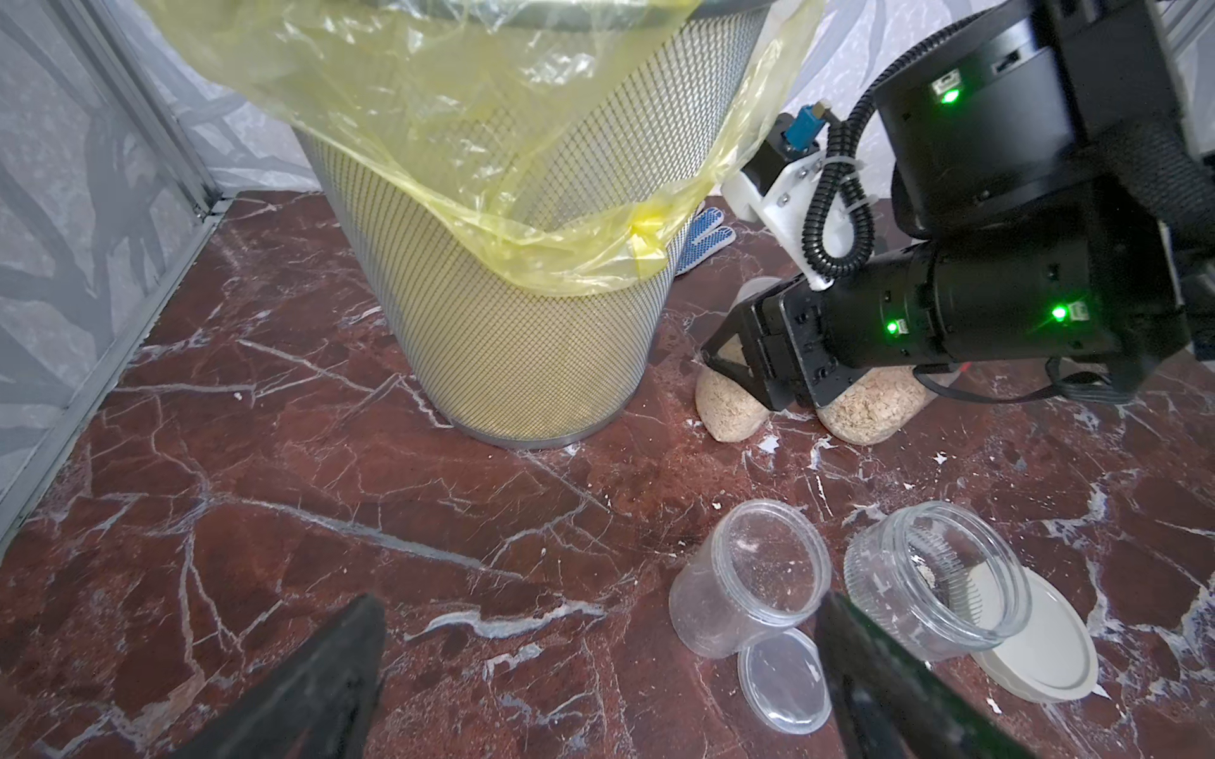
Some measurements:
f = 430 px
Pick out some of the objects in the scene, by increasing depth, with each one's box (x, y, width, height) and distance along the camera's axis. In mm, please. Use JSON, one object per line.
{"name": "yellow plastic bag", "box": [139, 0, 684, 296], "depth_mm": 131}
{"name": "clear plastic jar", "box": [669, 500, 163, 158], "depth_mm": 205}
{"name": "mesh trash bin", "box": [299, 0, 469, 448], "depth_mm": 260}
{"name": "clear plastic lid", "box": [738, 628, 94, 107], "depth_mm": 263}
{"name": "white jar lid", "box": [971, 564, 128, 139], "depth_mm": 280}
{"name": "clear plastic jar", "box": [844, 502, 187, 159], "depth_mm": 314}
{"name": "blue white glove", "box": [675, 206, 61, 70], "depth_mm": 537}

